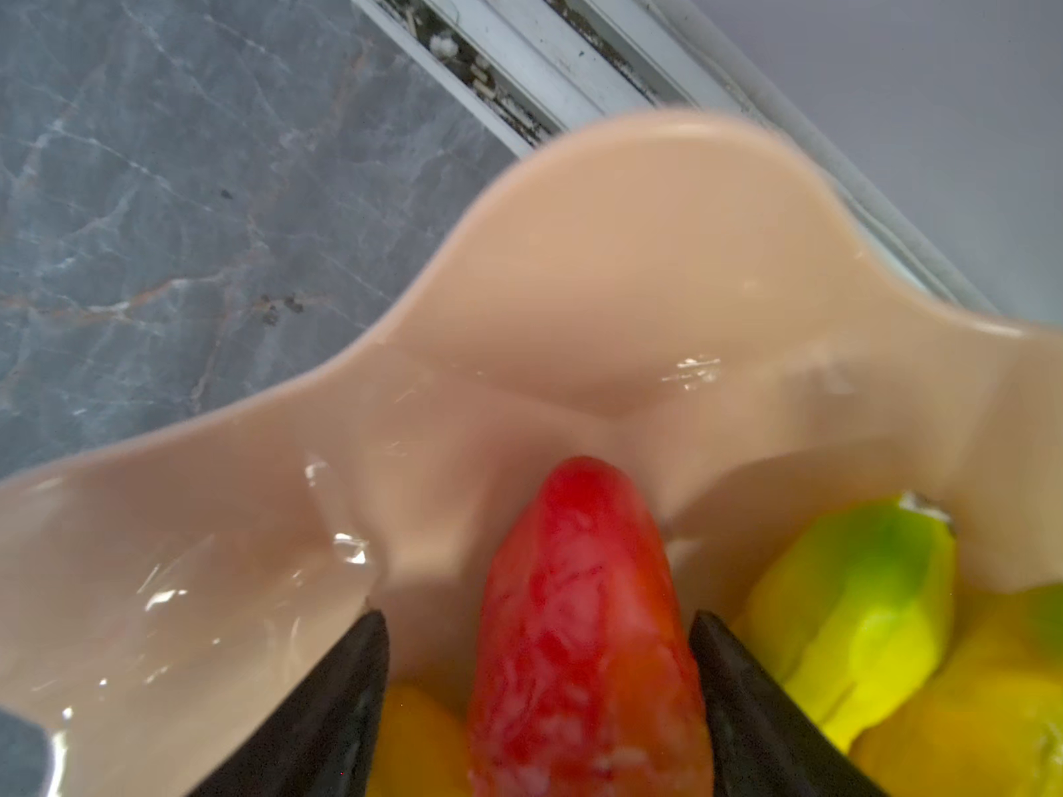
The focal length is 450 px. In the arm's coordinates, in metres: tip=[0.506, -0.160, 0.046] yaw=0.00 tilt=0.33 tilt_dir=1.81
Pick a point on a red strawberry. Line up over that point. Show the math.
Red strawberry: pixel (584, 712)
Spot straight below the gripper: (541, 557)
Error right in the image ≈ 0.010 m
Error up in the image ≈ 0.011 m, after correcting for the viewing angle (in raw pixels, the point is below the landing spot)
Image right, in the arm's axes = (cos(yaw), sin(yaw)) = (cos(0.00), sin(0.00)) = (1.000, 0.000)
Image up, in the arm's axes = (-sin(yaw), cos(yaw)) = (0.000, 1.000)
Move = error right * image right + error up * image up = 0.010 * (1.000, 0.000) + 0.011 * (0.000, 1.000) = (0.010, 0.011) m
New position = tip + move = (0.506, -0.160) + (0.010, 0.011) = (0.516, -0.149) m
Length of the move = sqrt(0.010^2 + 0.011^2) = 0.015 m
Lined up before moving (within 0.02 m)? 0.015 < 0.02, so yes
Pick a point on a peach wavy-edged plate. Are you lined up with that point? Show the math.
Peach wavy-edged plate: pixel (606, 291)
Spot straight below the gripper: (541, 557)
Error right in the image ≈ 0.013 m
Error up in the image ≈ 0.067 m
Image right, in the arm's axes = (cos(yaw), sin(yaw)) = (cos(0.00), sin(0.00)) = (1.000, 0.000)
Image up, in the arm's axes = (-sin(yaw), cos(yaw)) = (0.000, 1.000)
Move = error right * image right + error up * image up = 0.013 * (1.000, 0.000) + 0.067 * (0.000, 1.000) = (0.013, 0.067) m
New position = tip + move = (0.506, -0.160) + (0.013, 0.067) = (0.519, -0.093) m
Length of the move = sqrt(0.013^2 + 0.067^2) = 0.068 m
Lined up (within 0.02 m)? 0.068 >= 0.02, so no
